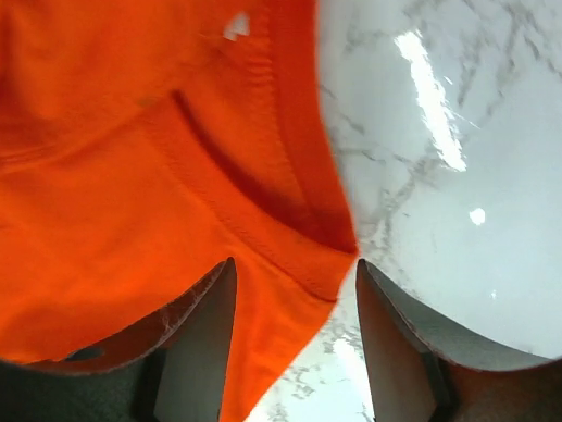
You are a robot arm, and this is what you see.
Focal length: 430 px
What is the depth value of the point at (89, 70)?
~14 centimeters
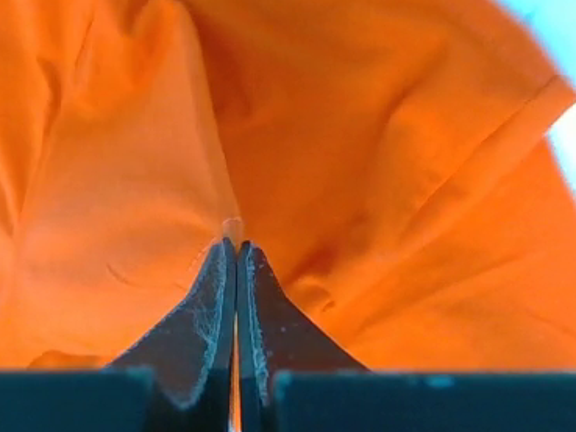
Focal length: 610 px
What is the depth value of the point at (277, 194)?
~28 centimeters
